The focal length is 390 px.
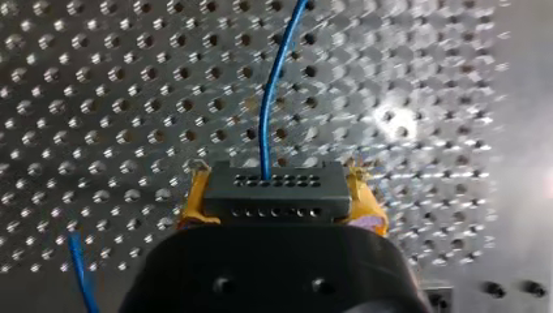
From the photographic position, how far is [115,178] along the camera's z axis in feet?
0.848

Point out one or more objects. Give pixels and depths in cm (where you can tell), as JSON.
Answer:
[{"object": "blue cable", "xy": [264, 118]}, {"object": "connector", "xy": [274, 189], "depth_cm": 12.0}]

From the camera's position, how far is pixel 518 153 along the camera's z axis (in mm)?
262

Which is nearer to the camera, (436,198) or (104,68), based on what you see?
(104,68)

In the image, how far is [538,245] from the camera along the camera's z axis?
10.82 inches

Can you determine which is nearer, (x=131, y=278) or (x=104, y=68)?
(x=104, y=68)

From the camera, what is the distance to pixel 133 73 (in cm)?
24.6

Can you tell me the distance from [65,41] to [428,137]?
23.8 centimetres

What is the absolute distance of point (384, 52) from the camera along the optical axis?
9.80 inches

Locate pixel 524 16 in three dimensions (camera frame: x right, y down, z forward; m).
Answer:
(0.158, -0.092, 0.247)

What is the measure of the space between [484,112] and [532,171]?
0.054 metres

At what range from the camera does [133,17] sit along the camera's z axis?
0.788ft

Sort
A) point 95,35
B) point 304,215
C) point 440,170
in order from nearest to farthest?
point 304,215, point 95,35, point 440,170

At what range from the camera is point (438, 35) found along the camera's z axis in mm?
248

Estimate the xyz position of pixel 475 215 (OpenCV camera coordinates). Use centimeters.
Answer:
(13.7, 3.8, 27.0)

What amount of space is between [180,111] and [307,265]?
194 millimetres

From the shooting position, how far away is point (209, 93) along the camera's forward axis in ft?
0.819

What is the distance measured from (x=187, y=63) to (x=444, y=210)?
0.197 metres
